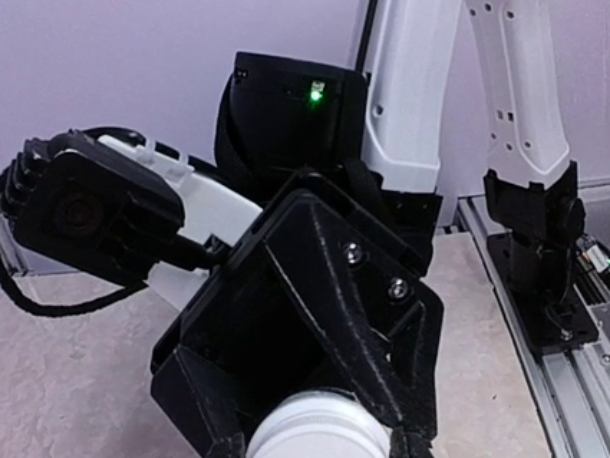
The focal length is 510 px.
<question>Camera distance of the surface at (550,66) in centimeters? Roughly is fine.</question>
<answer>34</answer>
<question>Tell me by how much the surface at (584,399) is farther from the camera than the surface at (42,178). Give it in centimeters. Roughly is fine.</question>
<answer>25</answer>
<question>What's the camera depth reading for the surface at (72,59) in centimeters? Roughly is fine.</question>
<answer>62</answer>
